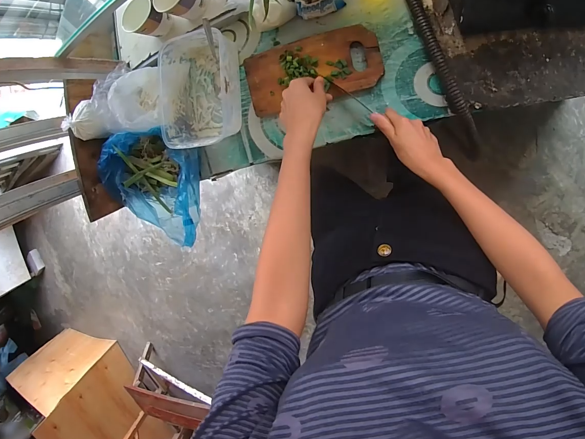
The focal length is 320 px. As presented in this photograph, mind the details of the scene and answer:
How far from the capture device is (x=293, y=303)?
0.334m

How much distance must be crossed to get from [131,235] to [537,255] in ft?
6.975

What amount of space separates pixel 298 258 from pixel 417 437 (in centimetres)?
23.8

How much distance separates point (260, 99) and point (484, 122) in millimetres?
1115

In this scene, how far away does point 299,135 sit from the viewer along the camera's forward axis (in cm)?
38.2

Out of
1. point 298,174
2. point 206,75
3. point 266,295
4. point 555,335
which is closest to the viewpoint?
point 555,335

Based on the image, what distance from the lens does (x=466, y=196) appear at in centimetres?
34.4

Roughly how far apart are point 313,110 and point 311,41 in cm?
17.3

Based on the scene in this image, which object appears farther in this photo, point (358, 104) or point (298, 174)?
point (358, 104)

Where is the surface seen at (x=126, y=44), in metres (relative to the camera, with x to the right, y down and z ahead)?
(-0.384, -0.362, 0.541)

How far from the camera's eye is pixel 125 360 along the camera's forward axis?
2.475 meters

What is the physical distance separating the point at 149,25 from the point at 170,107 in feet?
0.529

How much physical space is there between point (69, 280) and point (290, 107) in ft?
9.966

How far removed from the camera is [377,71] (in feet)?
1.501

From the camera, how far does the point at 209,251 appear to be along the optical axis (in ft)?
5.676

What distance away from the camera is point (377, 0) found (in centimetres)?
43.1

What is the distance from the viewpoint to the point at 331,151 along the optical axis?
4.583ft

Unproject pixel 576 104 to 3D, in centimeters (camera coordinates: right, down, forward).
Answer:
(134.5, -54.8, 97.2)

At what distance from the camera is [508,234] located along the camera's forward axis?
0.293 m

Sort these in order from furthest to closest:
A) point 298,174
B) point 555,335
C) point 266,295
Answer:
point 298,174 > point 266,295 > point 555,335

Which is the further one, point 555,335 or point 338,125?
point 338,125

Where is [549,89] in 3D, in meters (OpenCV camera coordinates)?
(0.446, -0.230, 0.382)

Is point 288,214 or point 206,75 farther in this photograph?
point 206,75
